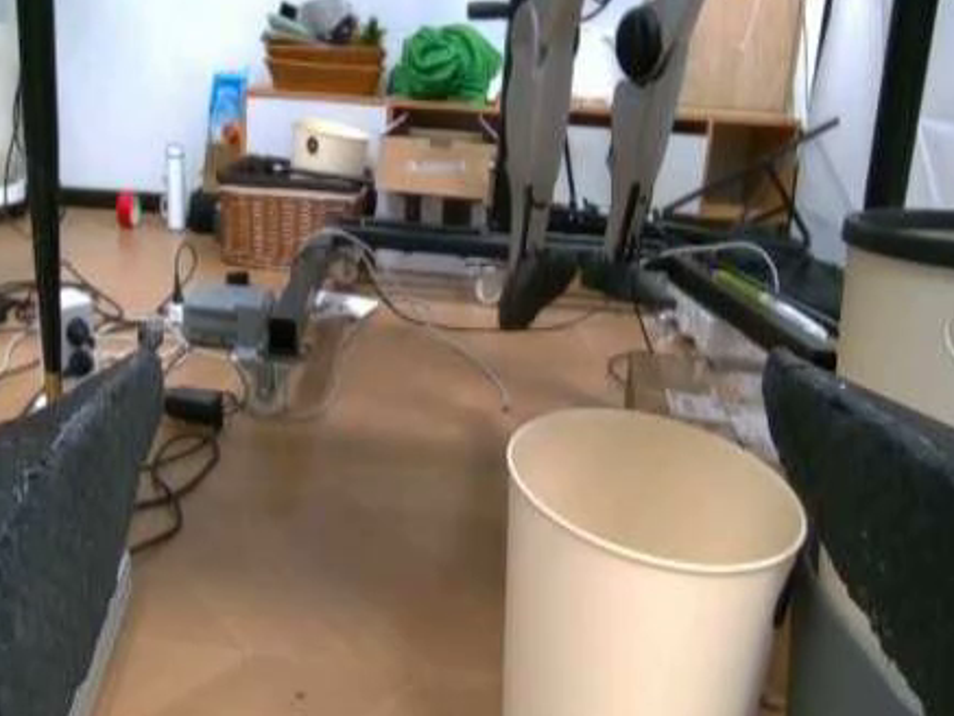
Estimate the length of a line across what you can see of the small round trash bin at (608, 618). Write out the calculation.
Real size ≈ 18.8 cm
Edges: (507, 617), (768, 622)
Size in the image = √((768 - 507)² + (622 - 617)²) = 261 px
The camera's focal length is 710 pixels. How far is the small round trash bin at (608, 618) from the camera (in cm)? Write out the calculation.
Distance = focal length × real size / size in the image = 710 × 18.8 / 261 = 51.1 cm
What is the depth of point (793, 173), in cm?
225.6
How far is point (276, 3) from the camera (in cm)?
252.5
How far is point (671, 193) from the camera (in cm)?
233.6
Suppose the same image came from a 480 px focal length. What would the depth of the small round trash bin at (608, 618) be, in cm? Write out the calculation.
Distance = focal length × real size / size in the image = 480 × 18.8 / 261 = 34.6 cm
